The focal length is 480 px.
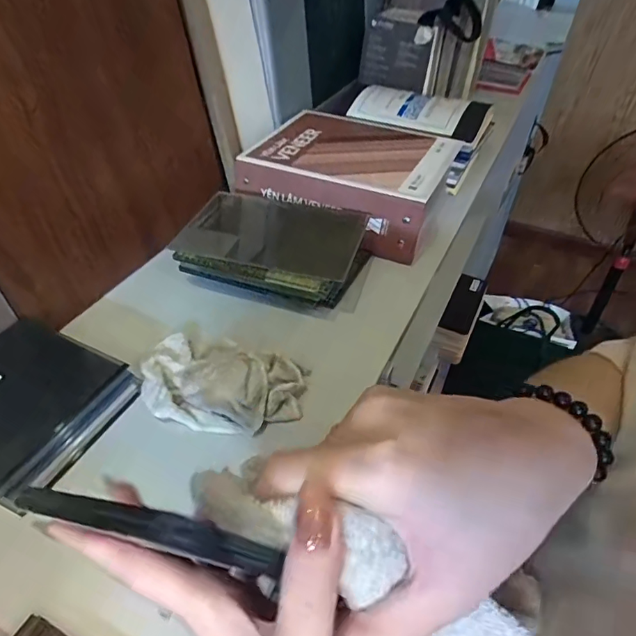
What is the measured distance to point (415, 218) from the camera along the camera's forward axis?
0.500 m

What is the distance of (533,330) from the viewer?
156.7 centimetres

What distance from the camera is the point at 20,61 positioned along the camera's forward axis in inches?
14.57

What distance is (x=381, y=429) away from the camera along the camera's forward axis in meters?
0.170

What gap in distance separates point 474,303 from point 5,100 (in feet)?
4.216

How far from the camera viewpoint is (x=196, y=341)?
428 millimetres

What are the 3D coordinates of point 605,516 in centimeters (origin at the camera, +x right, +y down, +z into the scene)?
(12.8, 8.8, 21.3)

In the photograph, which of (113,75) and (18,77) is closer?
(18,77)

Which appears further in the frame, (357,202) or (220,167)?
(220,167)

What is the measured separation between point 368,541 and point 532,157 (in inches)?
73.74

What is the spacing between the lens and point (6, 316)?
1.299 ft

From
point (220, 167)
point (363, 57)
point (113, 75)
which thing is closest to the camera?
point (113, 75)

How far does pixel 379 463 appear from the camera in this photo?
0.159 meters

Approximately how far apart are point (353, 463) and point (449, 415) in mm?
45

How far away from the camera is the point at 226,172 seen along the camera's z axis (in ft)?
2.048

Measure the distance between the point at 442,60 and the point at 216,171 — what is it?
1.386ft

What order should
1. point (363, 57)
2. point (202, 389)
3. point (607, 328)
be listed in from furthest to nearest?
point (607, 328), point (363, 57), point (202, 389)

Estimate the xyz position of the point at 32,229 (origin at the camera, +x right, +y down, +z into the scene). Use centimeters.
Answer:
(-24.3, -7.5, 40.1)

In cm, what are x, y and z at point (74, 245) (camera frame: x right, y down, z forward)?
(-22.5, -6.7, 43.8)

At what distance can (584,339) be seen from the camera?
6.709 ft

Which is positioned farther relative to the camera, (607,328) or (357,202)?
(607,328)

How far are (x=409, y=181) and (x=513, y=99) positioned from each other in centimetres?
68.6

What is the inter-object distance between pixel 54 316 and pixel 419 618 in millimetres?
395
